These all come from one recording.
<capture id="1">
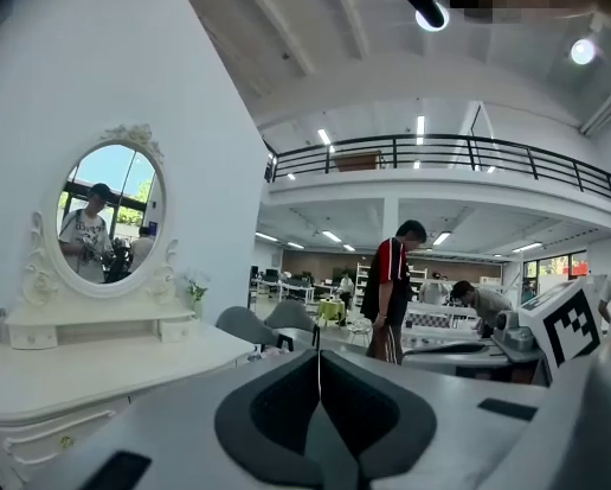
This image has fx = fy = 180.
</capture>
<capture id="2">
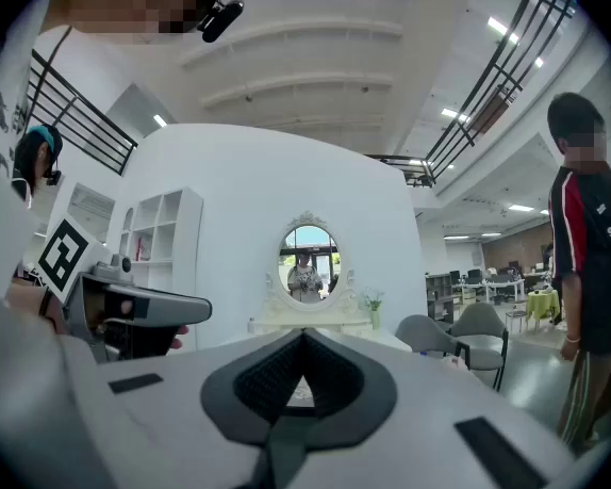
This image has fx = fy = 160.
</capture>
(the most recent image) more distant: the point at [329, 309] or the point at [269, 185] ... the point at [269, 185]
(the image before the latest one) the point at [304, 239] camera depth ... 5.38 metres
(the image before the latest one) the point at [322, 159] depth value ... 3.50 metres
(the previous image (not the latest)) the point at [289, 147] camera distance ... 5.44 metres
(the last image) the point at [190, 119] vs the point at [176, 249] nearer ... the point at [176, 249]
